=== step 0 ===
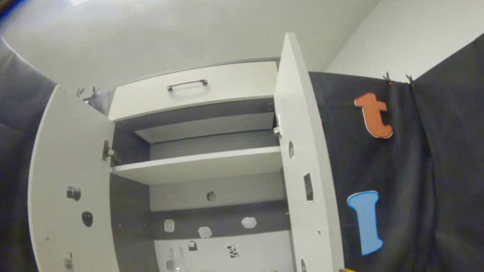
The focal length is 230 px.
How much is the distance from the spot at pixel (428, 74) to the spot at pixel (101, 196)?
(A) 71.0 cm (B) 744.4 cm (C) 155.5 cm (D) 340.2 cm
(C) 155.5 cm
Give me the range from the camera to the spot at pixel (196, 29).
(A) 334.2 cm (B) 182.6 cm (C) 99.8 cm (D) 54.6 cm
(B) 182.6 cm
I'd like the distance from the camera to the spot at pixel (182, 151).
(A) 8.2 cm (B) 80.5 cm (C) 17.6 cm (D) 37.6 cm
(B) 80.5 cm
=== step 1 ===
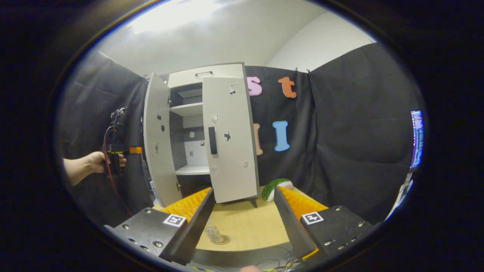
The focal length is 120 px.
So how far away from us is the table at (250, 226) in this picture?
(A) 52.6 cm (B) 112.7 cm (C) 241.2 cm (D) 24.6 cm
(A) 52.6 cm
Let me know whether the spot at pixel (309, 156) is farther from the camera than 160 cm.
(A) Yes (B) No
(B) No
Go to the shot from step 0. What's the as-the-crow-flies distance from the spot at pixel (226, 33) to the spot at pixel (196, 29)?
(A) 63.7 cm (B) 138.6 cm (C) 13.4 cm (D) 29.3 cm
(D) 29.3 cm
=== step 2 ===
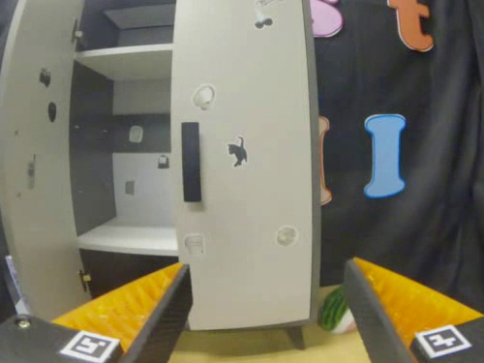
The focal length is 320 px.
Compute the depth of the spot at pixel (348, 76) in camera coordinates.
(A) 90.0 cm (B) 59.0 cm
(A) 90.0 cm
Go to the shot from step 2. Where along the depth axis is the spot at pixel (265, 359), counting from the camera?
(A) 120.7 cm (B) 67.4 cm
(B) 67.4 cm
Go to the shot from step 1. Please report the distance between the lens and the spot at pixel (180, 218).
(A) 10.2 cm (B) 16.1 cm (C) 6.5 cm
(C) 6.5 cm
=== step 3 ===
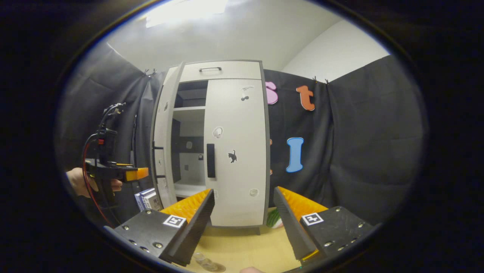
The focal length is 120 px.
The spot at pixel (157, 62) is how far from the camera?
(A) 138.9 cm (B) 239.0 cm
(A) 138.9 cm
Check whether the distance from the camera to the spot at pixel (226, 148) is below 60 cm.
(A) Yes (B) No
(A) Yes
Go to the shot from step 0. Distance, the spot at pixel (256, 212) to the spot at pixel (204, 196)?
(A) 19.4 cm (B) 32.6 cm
(A) 19.4 cm
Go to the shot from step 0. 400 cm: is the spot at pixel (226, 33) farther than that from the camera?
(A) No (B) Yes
(A) No
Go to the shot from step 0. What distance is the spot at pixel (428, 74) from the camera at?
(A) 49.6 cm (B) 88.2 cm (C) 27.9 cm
(B) 88.2 cm
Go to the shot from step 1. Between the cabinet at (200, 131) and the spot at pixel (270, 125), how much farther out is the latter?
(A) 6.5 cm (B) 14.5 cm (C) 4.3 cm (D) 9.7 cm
(B) 14.5 cm
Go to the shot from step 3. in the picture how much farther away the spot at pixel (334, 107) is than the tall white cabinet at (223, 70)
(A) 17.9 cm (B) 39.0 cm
(B) 39.0 cm
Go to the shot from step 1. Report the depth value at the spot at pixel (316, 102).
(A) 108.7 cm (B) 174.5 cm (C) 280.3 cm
(A) 108.7 cm
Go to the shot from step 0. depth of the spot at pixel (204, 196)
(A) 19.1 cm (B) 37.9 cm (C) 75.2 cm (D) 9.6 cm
(C) 75.2 cm
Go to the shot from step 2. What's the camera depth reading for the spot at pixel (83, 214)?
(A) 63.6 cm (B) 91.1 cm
(A) 63.6 cm
